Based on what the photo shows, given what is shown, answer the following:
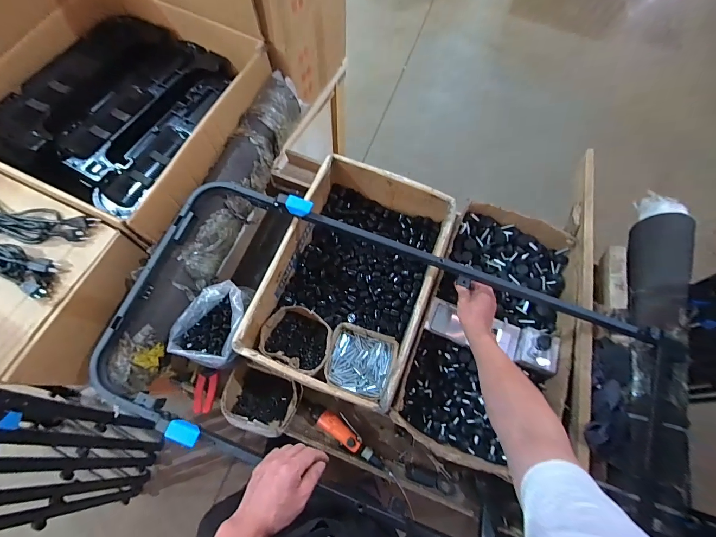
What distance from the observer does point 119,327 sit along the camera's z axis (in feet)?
2.228

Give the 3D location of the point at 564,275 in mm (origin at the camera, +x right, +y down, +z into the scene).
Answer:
(516, 17, 860)

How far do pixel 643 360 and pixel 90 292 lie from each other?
4.054 ft

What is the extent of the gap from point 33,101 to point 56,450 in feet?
2.873

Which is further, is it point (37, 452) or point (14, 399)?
point (37, 452)

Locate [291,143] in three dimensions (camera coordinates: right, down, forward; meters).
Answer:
(-0.216, -0.406, 1.119)

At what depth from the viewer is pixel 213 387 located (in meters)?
0.842

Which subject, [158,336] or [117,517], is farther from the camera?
[117,517]

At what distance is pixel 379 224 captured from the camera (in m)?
0.954

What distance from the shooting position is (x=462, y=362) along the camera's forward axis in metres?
0.815

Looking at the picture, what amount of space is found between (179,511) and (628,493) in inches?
60.78

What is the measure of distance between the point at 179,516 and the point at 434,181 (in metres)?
1.849

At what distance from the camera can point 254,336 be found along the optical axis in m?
0.779

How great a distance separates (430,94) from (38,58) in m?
1.529

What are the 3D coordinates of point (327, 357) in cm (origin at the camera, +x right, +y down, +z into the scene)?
(-7.1, 20.6, 79.4)

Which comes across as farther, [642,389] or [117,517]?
[117,517]

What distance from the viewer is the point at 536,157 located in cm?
111.1

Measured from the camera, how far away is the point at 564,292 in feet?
2.760

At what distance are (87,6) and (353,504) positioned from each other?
4.418ft

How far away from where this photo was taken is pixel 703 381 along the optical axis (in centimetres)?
103.7

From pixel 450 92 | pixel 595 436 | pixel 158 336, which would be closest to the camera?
pixel 595 436

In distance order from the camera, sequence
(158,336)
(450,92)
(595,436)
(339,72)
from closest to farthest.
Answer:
(595,436), (158,336), (339,72), (450,92)

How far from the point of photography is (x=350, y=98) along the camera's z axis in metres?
2.087
